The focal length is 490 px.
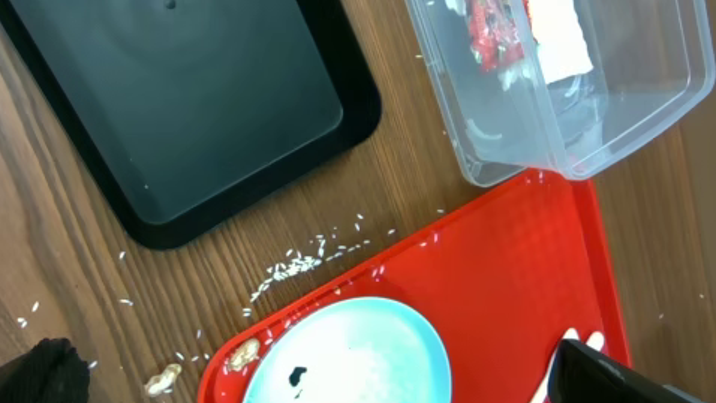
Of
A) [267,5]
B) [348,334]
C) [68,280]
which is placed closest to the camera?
[68,280]

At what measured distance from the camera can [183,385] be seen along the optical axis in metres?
0.333

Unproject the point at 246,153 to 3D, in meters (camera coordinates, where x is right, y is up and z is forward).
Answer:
(-0.079, 0.034, 0.336)

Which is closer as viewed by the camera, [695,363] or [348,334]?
[348,334]

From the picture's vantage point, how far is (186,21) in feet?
1.011

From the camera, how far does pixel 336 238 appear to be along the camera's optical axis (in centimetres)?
37.8

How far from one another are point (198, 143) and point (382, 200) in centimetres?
15.2

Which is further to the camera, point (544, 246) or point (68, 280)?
point (544, 246)

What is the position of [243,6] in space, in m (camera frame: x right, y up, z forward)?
(-0.079, 0.133, 0.325)

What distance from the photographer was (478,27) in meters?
0.377

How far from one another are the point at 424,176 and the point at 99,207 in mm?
249

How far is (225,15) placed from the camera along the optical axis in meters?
0.320

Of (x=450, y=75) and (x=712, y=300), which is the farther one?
(x=712, y=300)

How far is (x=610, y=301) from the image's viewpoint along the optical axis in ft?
1.735

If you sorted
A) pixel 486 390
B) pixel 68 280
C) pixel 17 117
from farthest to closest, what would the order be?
pixel 486 390 → pixel 68 280 → pixel 17 117

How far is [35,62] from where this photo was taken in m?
0.270

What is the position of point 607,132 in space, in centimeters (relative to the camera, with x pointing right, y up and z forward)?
(19.6, 5.5, 39.9)

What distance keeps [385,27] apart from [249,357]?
27.0 cm

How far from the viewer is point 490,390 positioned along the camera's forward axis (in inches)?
18.52

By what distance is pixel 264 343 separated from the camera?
13.90 inches

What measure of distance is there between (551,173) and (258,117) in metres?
0.293

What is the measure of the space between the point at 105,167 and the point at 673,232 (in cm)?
60.1

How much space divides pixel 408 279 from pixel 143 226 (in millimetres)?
214
